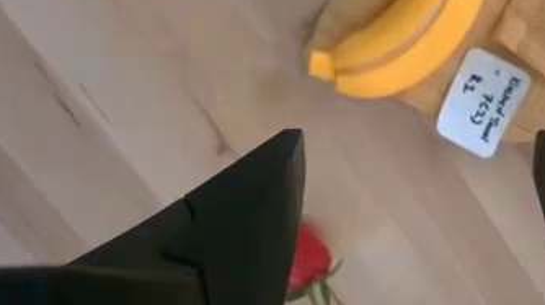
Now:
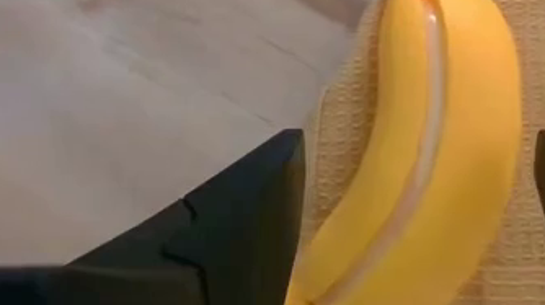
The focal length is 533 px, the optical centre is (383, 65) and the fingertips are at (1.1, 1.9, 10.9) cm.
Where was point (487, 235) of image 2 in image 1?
[425, 73]
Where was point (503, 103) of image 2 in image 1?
[463, 23]
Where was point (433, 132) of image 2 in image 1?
[429, 19]
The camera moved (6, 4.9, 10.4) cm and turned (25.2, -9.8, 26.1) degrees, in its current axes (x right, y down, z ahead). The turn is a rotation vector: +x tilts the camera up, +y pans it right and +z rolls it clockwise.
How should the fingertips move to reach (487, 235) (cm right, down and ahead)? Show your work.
In image 1: (425, 73)
Lens distortion: small
Without the rotation = (425, 73) rotated by (-25.2, 9.8, -26.1) degrees = (583, 275)
Disparity in x = 583 - 487 = 96 px
Pixels from centre = 583 - 383 = 200 px
Depth = (focal length · move right - pixels from centre · move ahead) / disparity = (533 · 6 - 200 · 10.4) / 96 = (3198 - 2080) / 96 = 1118 / 96 = 11.6 cm
Right of the camera = (x - centre x) · depth / focal length = (487 - 383) · 11.6 / 533 = 2.3 cm
Down from the camera = (y - centre y) · depth / focal length = (235 - 65) · 11.6 / 533 = 3.7 cm
Offset = (right, down, depth) - fingertips = (2.3, 3.7, 11.6) - (1.1, 1.9, 10.9) = (1.2, 1.8, 0.7) cm
If I closed now, would that point be between the fingertips? no
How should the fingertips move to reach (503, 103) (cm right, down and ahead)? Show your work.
In image 1: (463, 23)
Lens distortion: small
Without the rotation = (463, 23) rotated by (-25.2, 9.8, -26.1) degrees = (591, 204)
Disparity in y = 204 - 103 = 101 px
Pixels from centre = 204 - 65 = 139 px
Depth = (focal length · move down - pixels from centre · move ahead) / disparity = (533 · 4.9 - 139 · 10.4) / 101 = (2611.7 - 1445.6) / 101 = 1166.1 / 101 = 11.5 cm
Right of the camera = (x - centre x) · depth / focal length = (503 - 383) · 11.5 / 533 = 2.6 cm
Down from the camera = (y - centre y) · depth / focal length = (103 - 65) · 11.5 / 533 = 0.8 cm
Offset = (right, down, depth) - fingertips = (2.6, 0.8, 11.5) - (1.1, 1.9, 10.9) = (1.5, -1.1, 0.6) cm
If I closed now, would that point be between the fingertips? maybe
